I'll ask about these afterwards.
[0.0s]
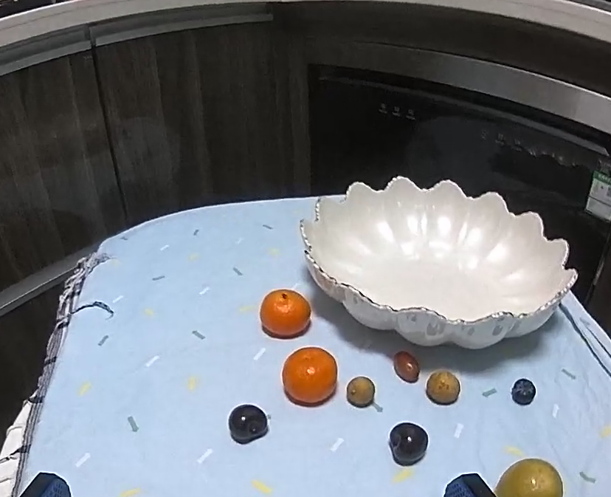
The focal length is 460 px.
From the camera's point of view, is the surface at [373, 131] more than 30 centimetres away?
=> yep
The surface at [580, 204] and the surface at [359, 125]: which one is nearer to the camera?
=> surface at [580, 204]
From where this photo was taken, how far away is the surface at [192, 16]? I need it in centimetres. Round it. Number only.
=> 67
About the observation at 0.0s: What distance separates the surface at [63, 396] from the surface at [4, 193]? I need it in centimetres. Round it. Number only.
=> 36
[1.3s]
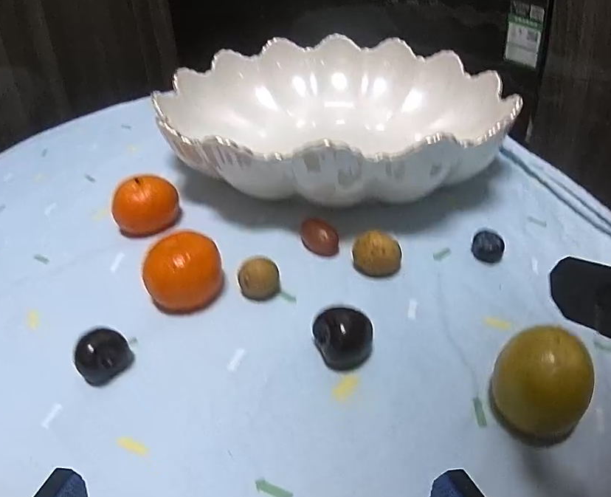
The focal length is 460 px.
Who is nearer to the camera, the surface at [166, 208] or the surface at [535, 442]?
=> surface at [535, 442]
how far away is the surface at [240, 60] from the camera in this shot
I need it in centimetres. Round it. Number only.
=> 43
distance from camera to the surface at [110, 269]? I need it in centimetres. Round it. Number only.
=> 27
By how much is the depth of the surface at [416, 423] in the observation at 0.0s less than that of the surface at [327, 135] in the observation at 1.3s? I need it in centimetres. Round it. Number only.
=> 8
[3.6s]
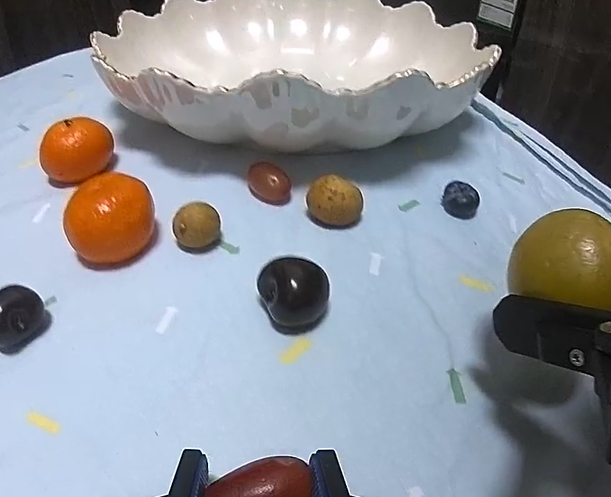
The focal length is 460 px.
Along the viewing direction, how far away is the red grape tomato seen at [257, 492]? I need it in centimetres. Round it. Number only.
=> 10
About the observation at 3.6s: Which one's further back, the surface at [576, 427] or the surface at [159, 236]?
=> surface at [159, 236]
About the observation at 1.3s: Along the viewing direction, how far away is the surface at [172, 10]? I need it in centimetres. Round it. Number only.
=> 70
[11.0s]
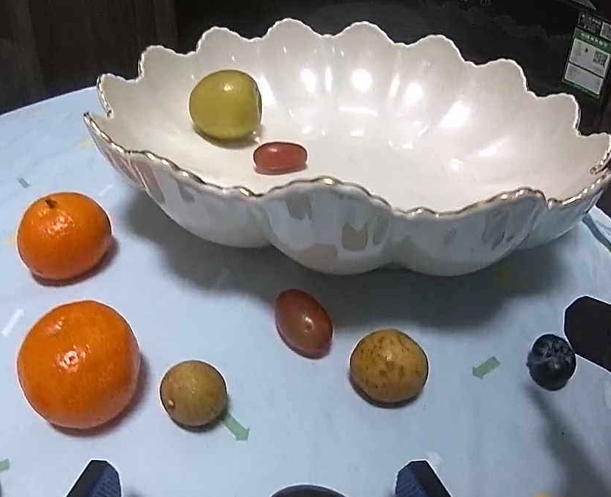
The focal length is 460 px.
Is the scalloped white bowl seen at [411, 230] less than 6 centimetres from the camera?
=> nope
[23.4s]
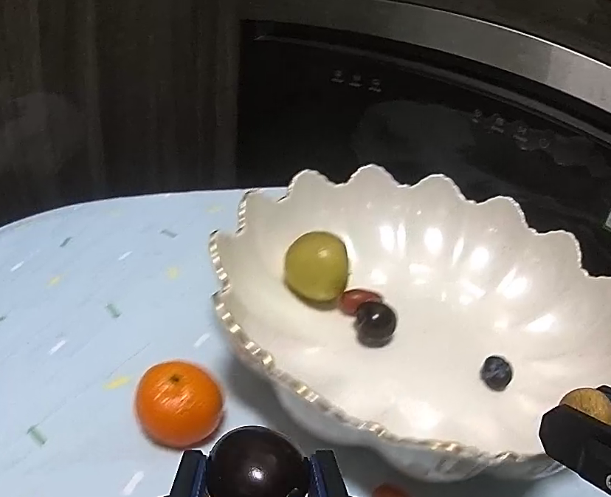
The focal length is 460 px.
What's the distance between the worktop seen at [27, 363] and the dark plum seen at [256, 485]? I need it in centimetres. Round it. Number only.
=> 22
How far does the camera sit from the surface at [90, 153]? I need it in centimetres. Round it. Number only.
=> 55
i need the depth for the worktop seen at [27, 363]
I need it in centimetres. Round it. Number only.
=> 24
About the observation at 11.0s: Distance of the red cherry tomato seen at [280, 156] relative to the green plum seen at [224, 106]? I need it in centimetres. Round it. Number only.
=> 5
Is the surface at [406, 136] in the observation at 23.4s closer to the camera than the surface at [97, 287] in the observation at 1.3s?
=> nope
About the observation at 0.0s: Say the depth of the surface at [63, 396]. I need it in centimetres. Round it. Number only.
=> 33
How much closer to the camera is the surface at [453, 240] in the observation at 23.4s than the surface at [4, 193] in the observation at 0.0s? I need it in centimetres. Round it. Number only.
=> 16
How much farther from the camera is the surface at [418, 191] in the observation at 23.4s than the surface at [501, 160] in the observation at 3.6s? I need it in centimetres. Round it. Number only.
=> 9
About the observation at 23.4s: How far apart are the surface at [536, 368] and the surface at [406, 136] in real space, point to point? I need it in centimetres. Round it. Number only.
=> 36
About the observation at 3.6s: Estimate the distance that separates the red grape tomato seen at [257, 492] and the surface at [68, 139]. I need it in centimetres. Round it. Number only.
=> 23
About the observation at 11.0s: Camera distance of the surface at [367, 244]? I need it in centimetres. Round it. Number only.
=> 15
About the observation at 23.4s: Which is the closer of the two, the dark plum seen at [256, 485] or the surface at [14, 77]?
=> dark plum seen at [256, 485]
